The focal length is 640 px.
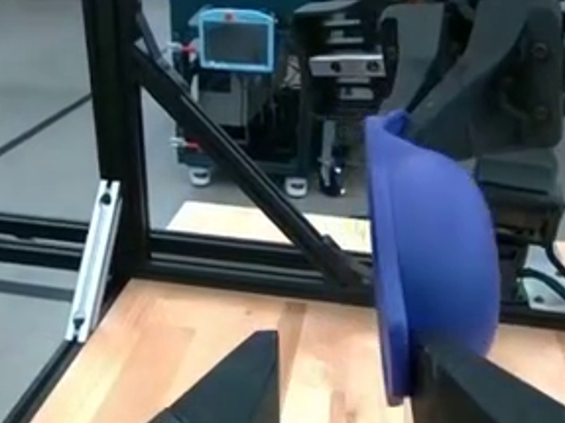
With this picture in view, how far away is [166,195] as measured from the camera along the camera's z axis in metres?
2.523

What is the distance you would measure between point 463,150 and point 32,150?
2962 mm

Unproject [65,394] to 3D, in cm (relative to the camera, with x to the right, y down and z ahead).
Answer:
(-17.2, 14.5, 49.5)

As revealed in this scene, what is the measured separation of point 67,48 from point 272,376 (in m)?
4.825

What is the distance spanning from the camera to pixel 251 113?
2.479 meters

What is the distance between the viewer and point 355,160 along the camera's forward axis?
2795mm

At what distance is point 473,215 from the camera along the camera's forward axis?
0.393 ft

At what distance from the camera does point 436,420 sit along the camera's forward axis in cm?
8.9

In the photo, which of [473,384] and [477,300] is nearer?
[473,384]

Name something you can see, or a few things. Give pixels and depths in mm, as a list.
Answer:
- blue cup (438,252): 115 mm

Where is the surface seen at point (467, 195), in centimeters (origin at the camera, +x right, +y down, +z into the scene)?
(3.5, -0.3, 12.2)

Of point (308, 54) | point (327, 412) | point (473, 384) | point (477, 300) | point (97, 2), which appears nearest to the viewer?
point (473, 384)

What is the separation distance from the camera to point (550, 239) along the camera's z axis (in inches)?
22.28

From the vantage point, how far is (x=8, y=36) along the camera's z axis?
4.663 m

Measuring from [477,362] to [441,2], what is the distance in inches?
8.29

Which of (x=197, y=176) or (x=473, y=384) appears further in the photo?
(x=197, y=176)

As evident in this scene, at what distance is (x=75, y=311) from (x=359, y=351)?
0.256 metres

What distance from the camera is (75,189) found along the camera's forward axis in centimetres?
256.3
